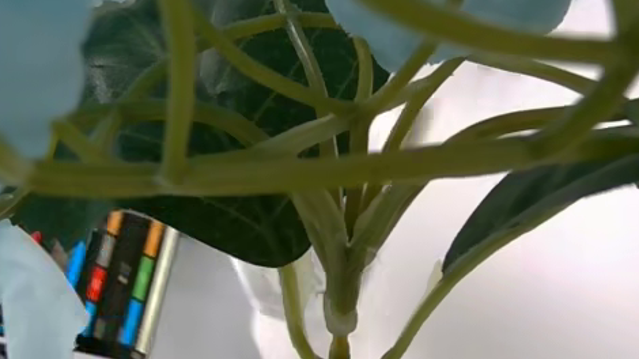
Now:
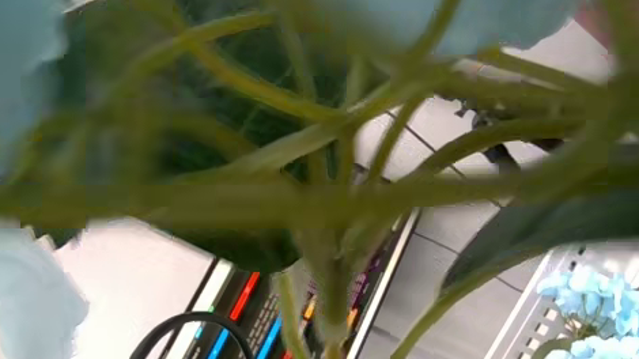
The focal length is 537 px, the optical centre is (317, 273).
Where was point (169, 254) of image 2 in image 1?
out of view
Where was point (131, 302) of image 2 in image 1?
out of view
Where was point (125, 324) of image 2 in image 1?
out of view
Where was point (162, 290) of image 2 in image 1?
out of view
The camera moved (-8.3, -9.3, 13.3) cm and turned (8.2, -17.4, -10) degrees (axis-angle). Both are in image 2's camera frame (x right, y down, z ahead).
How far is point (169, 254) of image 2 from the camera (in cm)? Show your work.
Same point in image 1: out of view, so can't triangulate
Estimated depth: about 224.3 cm
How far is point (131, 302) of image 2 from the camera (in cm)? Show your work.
Same point in image 1: out of view, so can't triangulate
Estimated depth: about 225.8 cm
